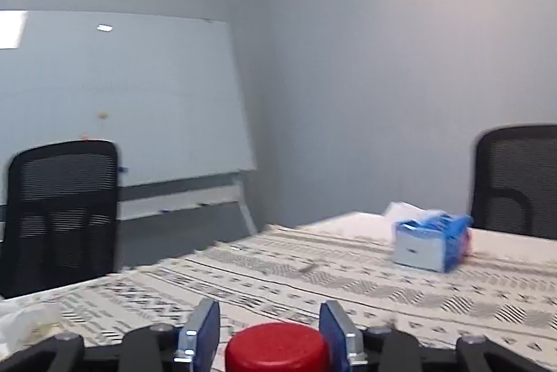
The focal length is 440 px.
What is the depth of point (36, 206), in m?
1.12
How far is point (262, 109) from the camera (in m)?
2.59
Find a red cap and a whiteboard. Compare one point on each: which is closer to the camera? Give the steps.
Red cap: pixel (278, 365), depth ≈ 10.7 cm
Whiteboard: pixel (152, 85), depth ≈ 210.6 cm
Comparison: 10.7 < 210.6
Closer to the camera: red cap
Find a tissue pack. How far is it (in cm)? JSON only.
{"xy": [432, 242], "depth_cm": 71.0}
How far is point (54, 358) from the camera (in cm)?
8.2
